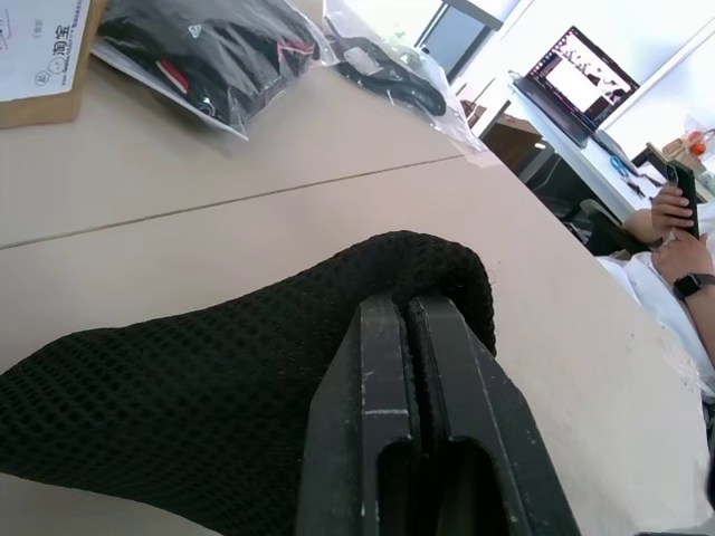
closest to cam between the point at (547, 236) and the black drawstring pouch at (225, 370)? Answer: black drawstring pouch at (225, 370)
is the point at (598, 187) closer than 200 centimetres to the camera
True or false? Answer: true
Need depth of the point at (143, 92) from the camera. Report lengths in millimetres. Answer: 274
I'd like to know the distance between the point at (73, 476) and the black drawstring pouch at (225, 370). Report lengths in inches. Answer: 2.2
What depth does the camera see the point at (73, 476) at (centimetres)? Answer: 11.4
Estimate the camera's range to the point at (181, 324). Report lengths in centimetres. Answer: 11.8
